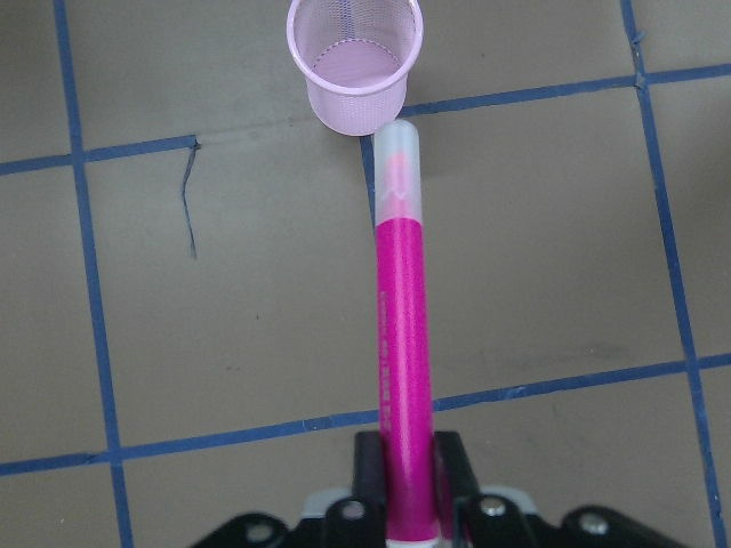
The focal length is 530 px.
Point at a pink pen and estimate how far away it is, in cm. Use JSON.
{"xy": [407, 433], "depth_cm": 14.8}
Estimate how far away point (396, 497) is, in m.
0.143
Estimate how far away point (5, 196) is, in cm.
43.9
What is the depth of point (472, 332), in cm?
43.9
